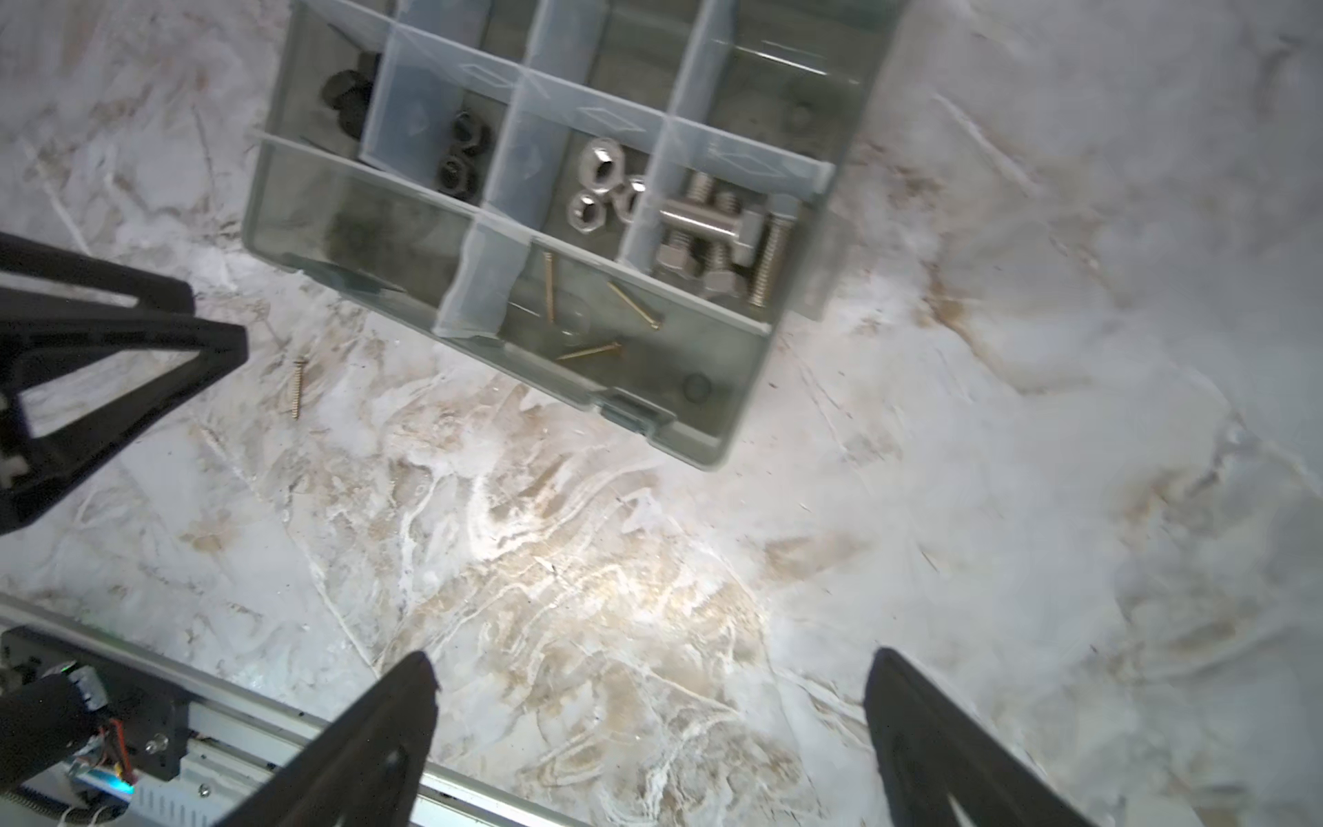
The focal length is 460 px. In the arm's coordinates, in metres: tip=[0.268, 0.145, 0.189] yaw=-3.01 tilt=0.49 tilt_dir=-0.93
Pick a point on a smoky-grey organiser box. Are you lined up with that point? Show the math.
Smoky-grey organiser box: at (727, 90)
Where the gripper would land: (725, 492)
Offset right in the image ≈ 0.001 m
Offset up in the image ≈ 0.204 m
Image right, in the arm's axes = (cos(yaw), sin(yaw)) = (cos(-3.01), sin(-3.01)) = (-0.991, -0.131)
Image up, in the arm's axes = (-sin(yaw), cos(yaw)) = (0.131, -0.991)
Move = offset right × image right + offset up × image up = 0.001 × (-0.991, -0.131) + 0.204 × (0.131, -0.991) = (0.026, -0.202) m
Target = tip + move = (0.268, 0.145) + (0.026, -0.202) = (0.294, -0.057) m
Distance to move = √(0.026² + (-0.202)²) = 0.204 m
Lined up (within 0.02 m)? 0.204 ≥ 0.02, so no
